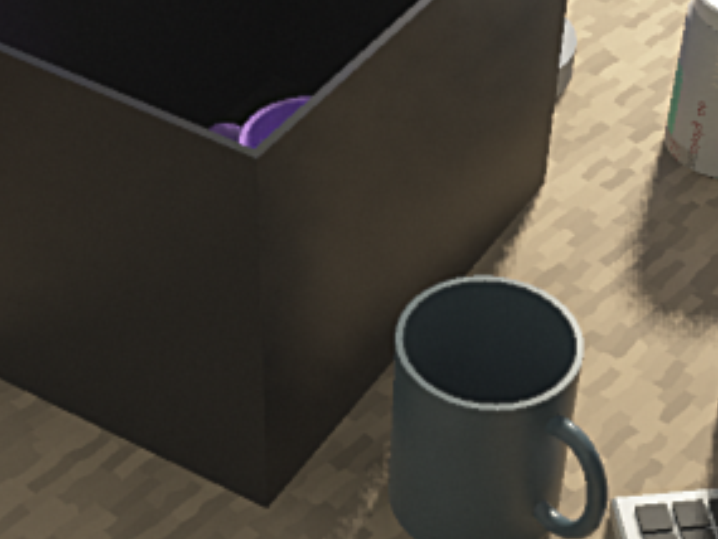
Q1. Distance from camera: which is greater, the mug at 477,452 or the surface at 681,124?
A1. The surface at 681,124

Q2. Find the distance between the surface at 39,343 and the camera.
A2. 0.831 m

Q3. Please compute the straight-line distance between the surface at 542,308 and the mug at 477,452.
A3. 0.082 m

Q4. In this picture, how far from the camera is the surface at 346,49?
A4. 1.019 m

Q5. Could you estimate how far the surface at 384,346 is from the camera?
A5. 0.864 m

